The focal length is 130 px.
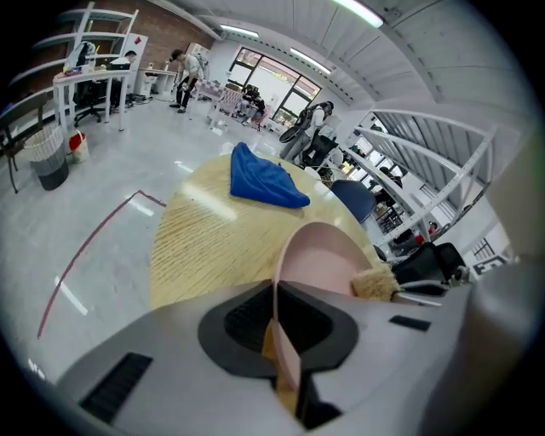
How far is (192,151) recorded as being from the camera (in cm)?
144.5

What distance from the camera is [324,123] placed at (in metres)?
2.11

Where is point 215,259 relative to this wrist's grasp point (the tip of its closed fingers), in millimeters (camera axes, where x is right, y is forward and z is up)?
(-62, 4, 14)

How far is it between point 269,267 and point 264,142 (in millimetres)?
3713

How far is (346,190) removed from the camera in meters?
1.06

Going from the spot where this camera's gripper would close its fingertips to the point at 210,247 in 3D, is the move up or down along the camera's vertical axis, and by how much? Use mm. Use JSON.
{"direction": "up", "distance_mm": 25}

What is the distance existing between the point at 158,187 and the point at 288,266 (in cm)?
130.4

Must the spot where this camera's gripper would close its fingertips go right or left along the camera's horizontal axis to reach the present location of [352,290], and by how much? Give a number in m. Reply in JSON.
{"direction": "right", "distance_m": 0.120}

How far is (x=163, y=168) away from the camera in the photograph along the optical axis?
3.419 ft

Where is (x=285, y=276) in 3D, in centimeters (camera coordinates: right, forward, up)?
(1.6, 14.2, -6.7)

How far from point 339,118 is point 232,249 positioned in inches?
220.38

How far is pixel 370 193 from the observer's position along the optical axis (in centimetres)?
94.1

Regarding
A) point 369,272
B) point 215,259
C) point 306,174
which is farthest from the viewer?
point 306,174

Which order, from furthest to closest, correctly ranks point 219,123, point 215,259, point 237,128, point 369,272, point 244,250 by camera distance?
point 237,128 → point 219,123 → point 369,272 → point 244,250 → point 215,259

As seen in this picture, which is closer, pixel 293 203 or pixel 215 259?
pixel 215 259

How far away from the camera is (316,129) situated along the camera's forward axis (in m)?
2.14

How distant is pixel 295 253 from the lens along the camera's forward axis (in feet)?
0.52

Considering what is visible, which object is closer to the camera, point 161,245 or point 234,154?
point 161,245

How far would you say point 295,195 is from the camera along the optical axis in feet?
0.76

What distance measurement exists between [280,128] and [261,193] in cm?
559.1

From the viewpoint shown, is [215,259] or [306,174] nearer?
[215,259]

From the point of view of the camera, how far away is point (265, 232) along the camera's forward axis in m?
0.17

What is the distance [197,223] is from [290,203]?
0.512 ft

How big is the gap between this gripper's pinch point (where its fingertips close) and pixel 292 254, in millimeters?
49

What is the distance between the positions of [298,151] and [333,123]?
2.84 metres

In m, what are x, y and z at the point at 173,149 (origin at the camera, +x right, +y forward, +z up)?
(-1.231, 1.263, 0.861)

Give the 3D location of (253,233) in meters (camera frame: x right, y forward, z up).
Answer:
(-0.023, 0.157, -0.019)
